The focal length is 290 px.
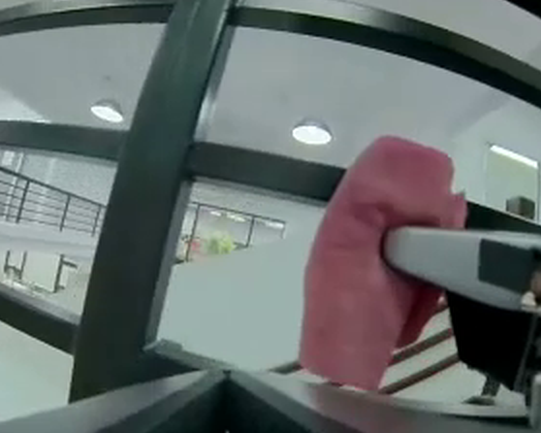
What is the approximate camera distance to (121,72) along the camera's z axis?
3.980 meters

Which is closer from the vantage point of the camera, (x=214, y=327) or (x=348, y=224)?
(x=348, y=224)

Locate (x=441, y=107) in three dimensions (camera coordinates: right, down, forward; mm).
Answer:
(1648, -1037, 2610)

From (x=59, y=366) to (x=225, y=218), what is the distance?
234.66 inches

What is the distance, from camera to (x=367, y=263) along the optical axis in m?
0.153

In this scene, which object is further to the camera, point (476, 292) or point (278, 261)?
point (278, 261)

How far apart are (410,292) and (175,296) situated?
153.3 cm

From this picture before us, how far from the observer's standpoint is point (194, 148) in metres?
0.221

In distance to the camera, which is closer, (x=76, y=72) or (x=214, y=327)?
(x=214, y=327)

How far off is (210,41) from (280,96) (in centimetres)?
461.9

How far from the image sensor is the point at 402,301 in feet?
0.495

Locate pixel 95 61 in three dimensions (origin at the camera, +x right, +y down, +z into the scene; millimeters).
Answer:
(-2543, -2402, 3662)

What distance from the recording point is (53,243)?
14.159ft

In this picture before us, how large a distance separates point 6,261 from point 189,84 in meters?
9.641

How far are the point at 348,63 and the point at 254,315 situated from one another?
11.350 ft

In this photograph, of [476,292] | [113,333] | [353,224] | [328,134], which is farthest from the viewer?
[328,134]

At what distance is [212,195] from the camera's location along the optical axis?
290.78 inches

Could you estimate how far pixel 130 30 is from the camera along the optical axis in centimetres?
335.4

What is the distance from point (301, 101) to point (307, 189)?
4.723 m

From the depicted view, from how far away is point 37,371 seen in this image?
4.467ft

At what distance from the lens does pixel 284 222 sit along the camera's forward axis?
714.9 centimetres

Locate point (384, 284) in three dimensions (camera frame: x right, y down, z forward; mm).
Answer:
(60, 35, 149)

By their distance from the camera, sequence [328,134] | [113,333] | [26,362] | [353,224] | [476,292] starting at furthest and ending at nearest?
[328,134], [26,362], [113,333], [353,224], [476,292]
